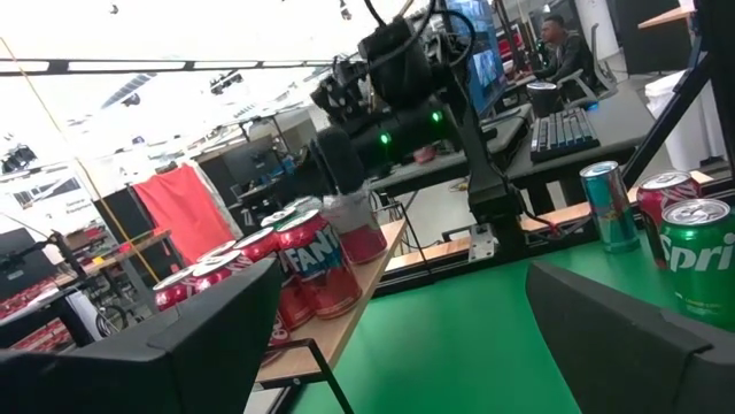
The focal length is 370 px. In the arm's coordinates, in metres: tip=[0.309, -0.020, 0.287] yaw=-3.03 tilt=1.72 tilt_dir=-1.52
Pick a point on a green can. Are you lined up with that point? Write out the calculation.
Green can: at (697, 225)
Going straight down, the gripper lands: below the picture
Offset right in the picture ≈ 0.268 m
Offset up in the picture ≈ 0.246 m
Picture right, in the arm's axes = (cos(yaw), sin(yaw)) = (cos(-3.03), sin(-3.03)) = (-0.994, -0.111)
Picture up, in the arm's axes = (-sin(yaw), cos(yaw)) = (0.111, -0.994)
Move = offset right * picture right + offset up * picture up = 0.268 * (-0.994, -0.111) + 0.246 * (0.111, -0.994) = (-0.239, -0.274) m
Goal = tip + move = (0.309, -0.020) + (-0.239, -0.274) = (0.070, -0.294) m
Distance to move = sqrt((-0.239)^2 + (-0.274)^2) = 0.364 m
Lined up (within 0.02 m)? 0.364 >= 0.02, so no
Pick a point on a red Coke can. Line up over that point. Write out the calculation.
Red Coke can: at (175, 288)
Going straight down, the gripper lands: below the picture
Offset right in the picture ≈ -0.254 m
Offset up in the picture ≈ 0.275 m
Picture right, in the arm's axes = (cos(yaw), sin(yaw)) = (cos(-3.03), sin(-3.03)) = (-0.994, -0.111)
Picture up, in the arm's axes = (-sin(yaw), cos(yaw)) = (0.111, -0.994)
Move = offset right * picture right + offset up * picture up = -0.254 * (-0.994, -0.111) + 0.275 * (0.111, -0.994) = (0.283, -0.245) m
Goal = tip + move = (0.309, -0.020) + (0.283, -0.245) = (0.592, -0.265) m
Distance to move = sqrt(0.283^2 + (-0.245)^2) = 0.374 m
Already lined up (within 0.02 m)? 0.374 >= 0.02, so no
